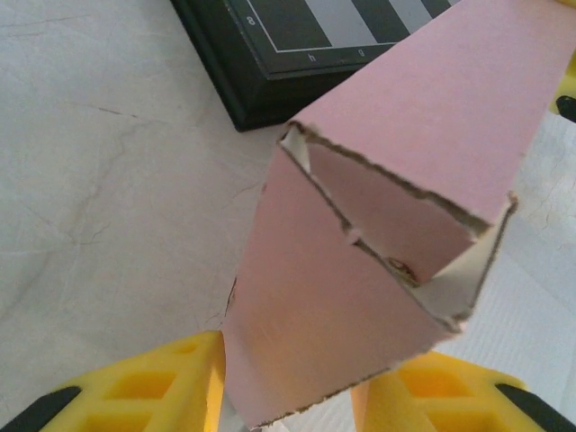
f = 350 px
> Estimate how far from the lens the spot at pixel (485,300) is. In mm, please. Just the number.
234
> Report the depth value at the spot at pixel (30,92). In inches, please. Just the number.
6
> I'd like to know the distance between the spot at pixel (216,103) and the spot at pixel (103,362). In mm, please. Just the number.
141
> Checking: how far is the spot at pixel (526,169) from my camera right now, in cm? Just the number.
32
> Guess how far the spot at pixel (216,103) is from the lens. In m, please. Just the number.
0.20
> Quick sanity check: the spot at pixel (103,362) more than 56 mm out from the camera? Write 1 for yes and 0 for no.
1
